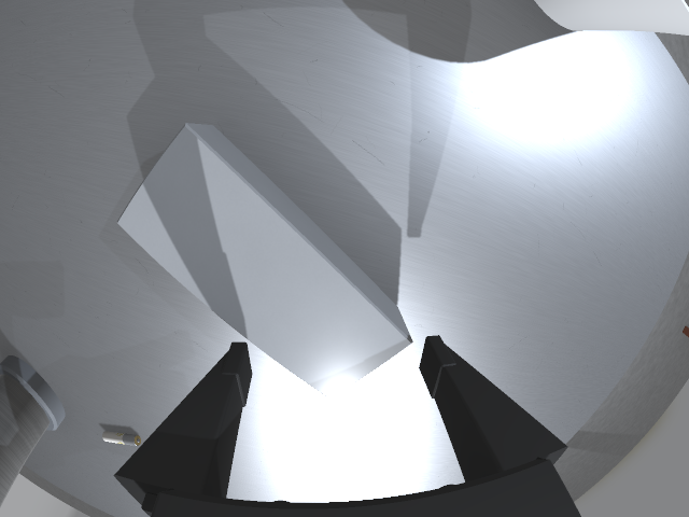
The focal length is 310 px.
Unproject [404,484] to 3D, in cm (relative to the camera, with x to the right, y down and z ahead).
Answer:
(6.5, 22.2, 24.3)

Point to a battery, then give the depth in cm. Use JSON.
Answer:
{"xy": [122, 438], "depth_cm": 18.6}

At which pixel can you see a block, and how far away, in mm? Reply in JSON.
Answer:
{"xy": [262, 263], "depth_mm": 110}

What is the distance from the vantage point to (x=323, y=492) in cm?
23.9

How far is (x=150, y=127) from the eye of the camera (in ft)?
0.37

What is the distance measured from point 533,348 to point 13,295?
39.7 centimetres

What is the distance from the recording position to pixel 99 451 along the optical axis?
0.694 ft

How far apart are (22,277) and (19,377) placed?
11.2 centimetres

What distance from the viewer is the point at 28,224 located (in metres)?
0.12

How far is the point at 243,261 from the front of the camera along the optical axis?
0.11 metres

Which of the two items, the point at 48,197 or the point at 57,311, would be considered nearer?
the point at 48,197

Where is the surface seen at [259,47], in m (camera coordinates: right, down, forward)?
(-0.034, -0.091, 0.107)

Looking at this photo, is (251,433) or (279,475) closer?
(251,433)

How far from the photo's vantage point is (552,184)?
0.463 ft

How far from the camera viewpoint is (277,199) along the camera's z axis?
11.4cm

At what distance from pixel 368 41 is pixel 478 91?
0.183 ft

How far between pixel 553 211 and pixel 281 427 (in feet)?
0.73

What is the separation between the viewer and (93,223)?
0.13 m
